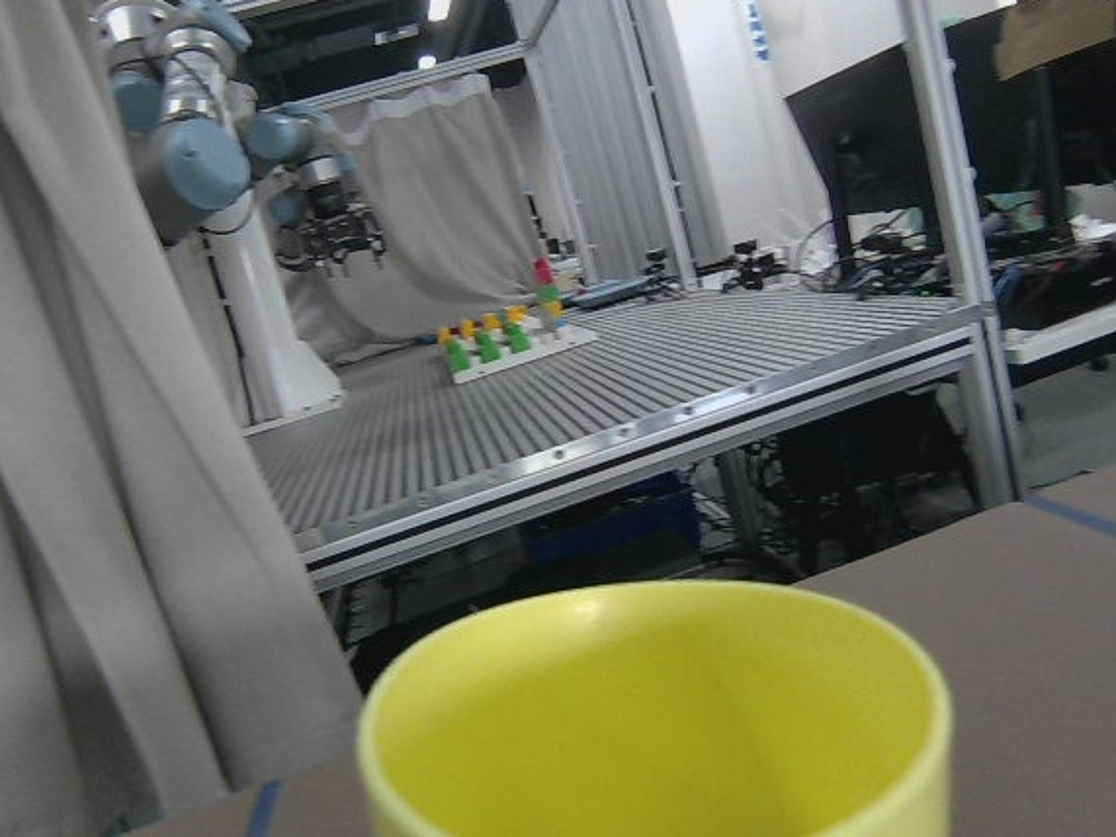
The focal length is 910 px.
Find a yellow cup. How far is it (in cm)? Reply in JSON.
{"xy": [489, 757], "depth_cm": 14.4}
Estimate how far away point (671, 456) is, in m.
1.05
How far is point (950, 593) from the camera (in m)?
0.41
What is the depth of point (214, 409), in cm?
89.0
